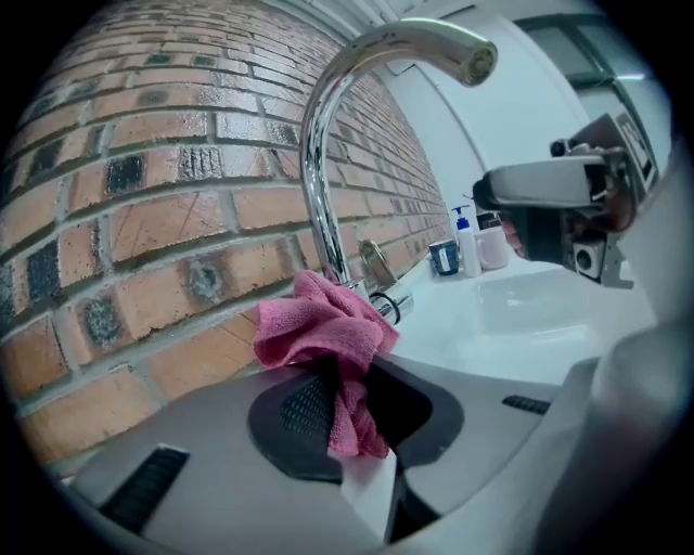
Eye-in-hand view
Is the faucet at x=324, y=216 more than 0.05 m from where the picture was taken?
yes
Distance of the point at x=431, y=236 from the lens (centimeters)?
From where the picture was taken, the point at x=431, y=236 is about 62.6 cm away.
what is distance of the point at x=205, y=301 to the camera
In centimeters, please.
The estimated depth of the point at x=205, y=301 from the camera is 11.2 cm.
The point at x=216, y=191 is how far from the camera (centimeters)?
The depth of the point at x=216, y=191 is 12.5 cm.
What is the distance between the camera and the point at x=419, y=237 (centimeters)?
The camera is separated from the point at x=419, y=237 by 50.7 cm.
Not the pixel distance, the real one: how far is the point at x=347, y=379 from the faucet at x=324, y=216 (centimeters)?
Measured point to point, the point at x=347, y=379 and the faucet at x=324, y=216 are 11.8 cm apart.
